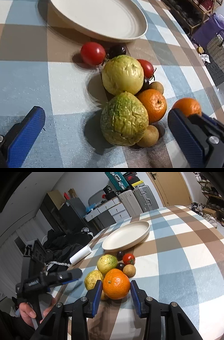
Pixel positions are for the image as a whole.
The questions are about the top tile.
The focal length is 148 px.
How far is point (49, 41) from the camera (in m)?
0.218
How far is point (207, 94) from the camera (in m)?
0.339
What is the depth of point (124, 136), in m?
0.137
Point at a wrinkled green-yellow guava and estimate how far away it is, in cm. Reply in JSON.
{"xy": [124, 119], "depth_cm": 14.0}
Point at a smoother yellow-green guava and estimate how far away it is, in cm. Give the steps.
Position in the image: (122, 74)
Endpoints: (101, 75), (144, 74)
Span in pixels = sqrt((144 - 101)**2 + (75 - 74)**2) = 43 px
True span ~ 5.5 cm
Distance from the camera = focal length * true span / span in pixels = 148 * 5.5 / 43 = 18.9 cm
